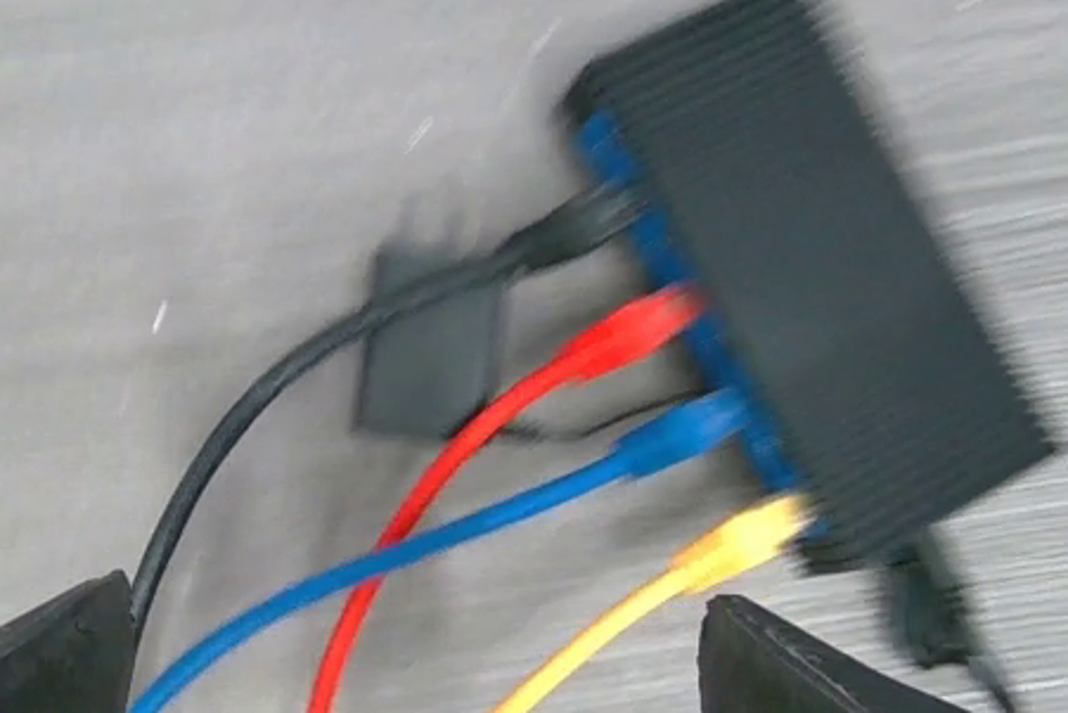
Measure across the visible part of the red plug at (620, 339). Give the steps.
Physical size ≈ 3.7 cm
Opposite edges: (563, 375), (690, 296)
Size in pixels = sqrt((690 - 563)^2 + (375 - 296)^2) = 150 px
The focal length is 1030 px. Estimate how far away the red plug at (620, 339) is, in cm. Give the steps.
Distance = focal length * physical size / size in pixels = 1030 * 3.7 / 150 = 25.4 cm
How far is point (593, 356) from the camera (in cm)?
25.2
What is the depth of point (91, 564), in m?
0.281
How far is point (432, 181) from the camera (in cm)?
28.0
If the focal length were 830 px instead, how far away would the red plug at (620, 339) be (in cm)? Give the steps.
Distance = focal length * physical size / size in pixels = 830 * 3.7 / 150 = 20.5 cm
